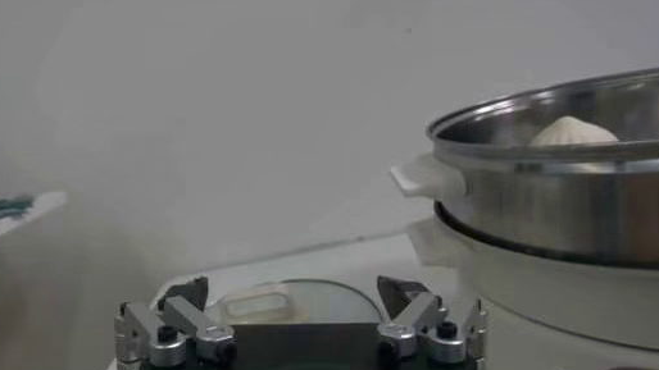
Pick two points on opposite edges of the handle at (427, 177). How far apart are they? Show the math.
Actual size ≈ 5.7 cm
Opposite edges: (392, 177), (463, 177)
Apparent size = 463 − 392 = 71 px
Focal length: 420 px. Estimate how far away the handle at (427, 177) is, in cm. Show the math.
Depth = focal length × actual size ÷ apparent size = 420 × 5.7 ÷ 71 = 33.7 cm
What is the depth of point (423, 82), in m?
0.661
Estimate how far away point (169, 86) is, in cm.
69.0
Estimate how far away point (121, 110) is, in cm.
70.5
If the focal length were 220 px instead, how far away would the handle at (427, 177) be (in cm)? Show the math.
Depth = focal length × actual size ÷ apparent size = 220 × 5.7 ÷ 71 = 17.7 cm
